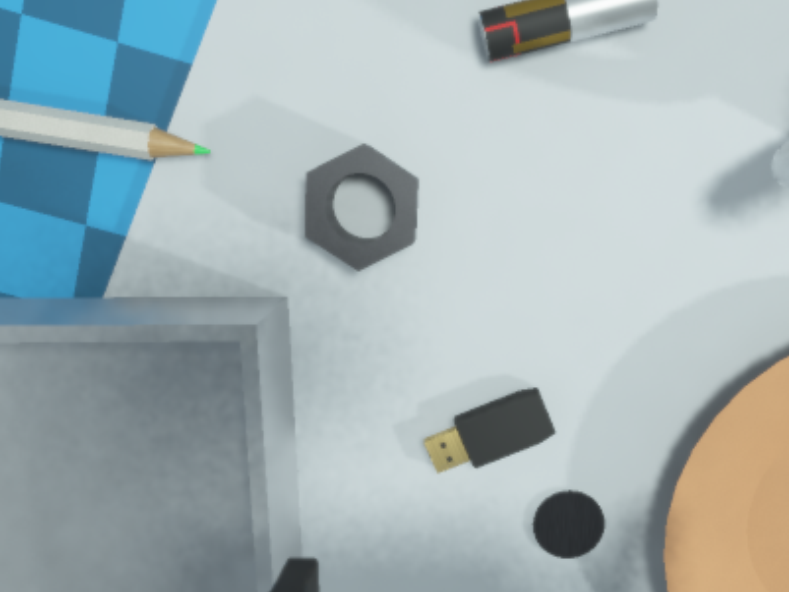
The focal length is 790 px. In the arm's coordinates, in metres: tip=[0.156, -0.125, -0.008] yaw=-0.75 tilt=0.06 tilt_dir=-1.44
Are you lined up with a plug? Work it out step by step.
Plug: at (492, 431)
Where the gripper would land: (520, 443)
Offset right in the image ≈ -0.010 m
Offset up in the image ≈ 0.005 m
Image right, in the arm's axes = (cos(yaw), sin(yaw)) = (cos(-0.75), sin(-0.75)) = (0.732, -0.682)
Image up, in the arm's axes = (-sin(yaw), cos(yaw)) = (0.682, 0.732)
Move = offset right × image right + offset up × image up = -0.010 × (0.732, -0.682) + 0.005 × (0.682, 0.732) = (-0.004, 0.010) m
New position = tip + move = (0.156, -0.125) + (-0.004, 0.010) = (0.152, -0.115) m
Length of the move = √((-0.004)² + 0.010²) = 0.011 m
Lined up (within 0.02 m)? 0.011 < 0.02, so yes
